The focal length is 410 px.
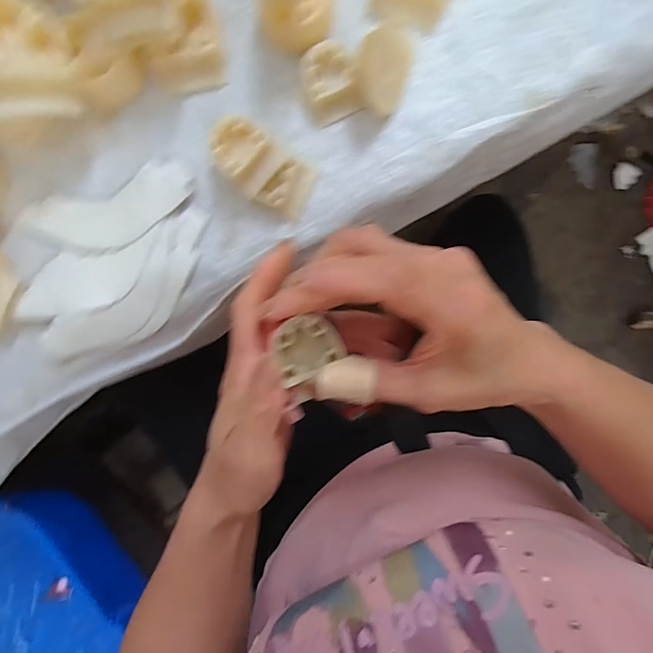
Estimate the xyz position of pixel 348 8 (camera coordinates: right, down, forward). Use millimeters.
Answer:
(15, -218, 279)

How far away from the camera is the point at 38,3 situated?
0.23 m

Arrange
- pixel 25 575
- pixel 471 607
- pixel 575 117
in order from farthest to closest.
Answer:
1. pixel 25 575
2. pixel 575 117
3. pixel 471 607

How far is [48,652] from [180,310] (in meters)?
0.66

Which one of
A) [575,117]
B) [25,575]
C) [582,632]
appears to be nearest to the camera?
[582,632]

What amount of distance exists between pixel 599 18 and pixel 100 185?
333 millimetres

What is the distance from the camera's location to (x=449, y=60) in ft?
0.84

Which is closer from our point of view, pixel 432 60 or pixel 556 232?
pixel 432 60

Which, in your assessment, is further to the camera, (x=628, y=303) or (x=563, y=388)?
(x=628, y=303)

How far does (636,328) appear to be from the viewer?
3.134 feet

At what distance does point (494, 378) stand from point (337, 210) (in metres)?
0.15

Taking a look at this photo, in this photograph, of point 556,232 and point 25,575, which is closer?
point 25,575

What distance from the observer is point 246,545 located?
0.26 m

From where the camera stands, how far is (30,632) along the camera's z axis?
585 mm

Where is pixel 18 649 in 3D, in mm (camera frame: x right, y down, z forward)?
(-442, 464, 585)

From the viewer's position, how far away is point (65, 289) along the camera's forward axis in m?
0.27

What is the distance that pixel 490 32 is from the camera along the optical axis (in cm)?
25.5

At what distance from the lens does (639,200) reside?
3.043 ft

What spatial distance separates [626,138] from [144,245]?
3.462 ft

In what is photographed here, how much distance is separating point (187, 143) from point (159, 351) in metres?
0.15

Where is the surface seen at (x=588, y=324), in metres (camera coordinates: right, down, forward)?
(0.616, -0.004, 0.957)

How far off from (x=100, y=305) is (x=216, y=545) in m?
0.17

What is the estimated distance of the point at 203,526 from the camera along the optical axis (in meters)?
0.22
